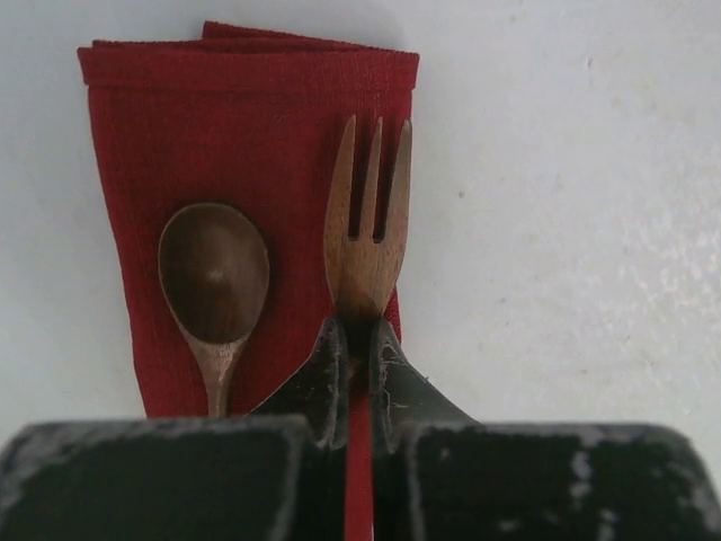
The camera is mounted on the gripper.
please estimate depth for the spot at pixel <667, 255>
In cm, please. Number only.

14.1

Quick one: the spot at pixel <133, 414> or the spot at pixel <136, 83>, which is farther out from the camera?

spot at pixel <133, 414>

Checking: how far is the spot at pixel <442, 171> from my camera right now? In cm, please. Number only.

14.8

Does the spot at pixel <204, 344> appear closer to the camera than the spot at pixel <624, 53> in this picture?

No.

What distance is the spot at pixel <589, 188> from the camera at? In cm, please. Number only.

14.0

Please estimate how far the spot at pixel <136, 83> lies from the spot at pixel <667, 255>. In cm, please. Number only.

15.9

